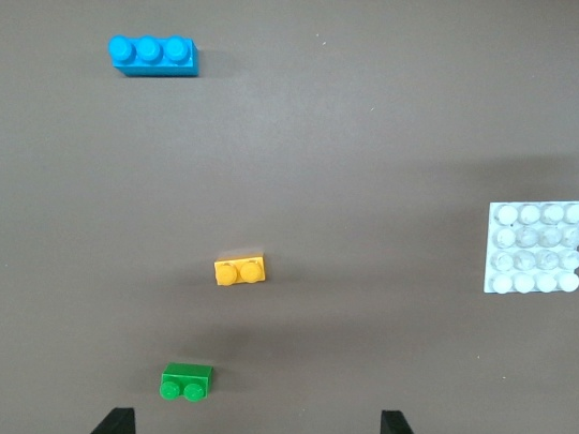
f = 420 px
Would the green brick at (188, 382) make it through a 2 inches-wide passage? No
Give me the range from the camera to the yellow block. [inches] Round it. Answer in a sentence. From the viewpoint of this photo, the yellow block is 21 inches away.
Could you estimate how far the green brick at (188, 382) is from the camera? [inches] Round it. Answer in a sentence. From the viewpoint of this photo, the green brick at (188, 382) is 22 inches away.
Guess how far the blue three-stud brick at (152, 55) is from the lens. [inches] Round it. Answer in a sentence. The image puts the blue three-stud brick at (152, 55) at a depth of 19 inches.
